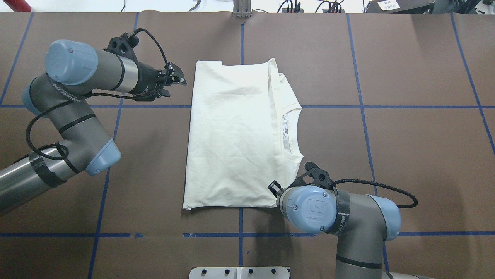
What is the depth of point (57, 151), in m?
0.516
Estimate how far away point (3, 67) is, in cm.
93.5
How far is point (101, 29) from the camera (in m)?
1.004
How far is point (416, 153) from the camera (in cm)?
85.2
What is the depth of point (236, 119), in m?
0.870
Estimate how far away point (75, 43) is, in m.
0.463
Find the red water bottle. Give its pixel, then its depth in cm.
(16, 6), 112.3 cm
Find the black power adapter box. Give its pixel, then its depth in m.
(373, 6), 1.122 m
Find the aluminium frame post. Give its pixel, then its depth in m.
(241, 9), 0.992 m
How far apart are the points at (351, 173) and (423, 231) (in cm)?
24.6
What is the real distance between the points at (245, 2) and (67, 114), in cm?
71.4
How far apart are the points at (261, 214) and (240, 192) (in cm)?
8.8
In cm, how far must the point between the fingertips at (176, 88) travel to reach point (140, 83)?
16.9
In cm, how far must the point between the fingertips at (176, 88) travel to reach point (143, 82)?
17.0
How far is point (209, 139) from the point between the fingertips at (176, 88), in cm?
18.3
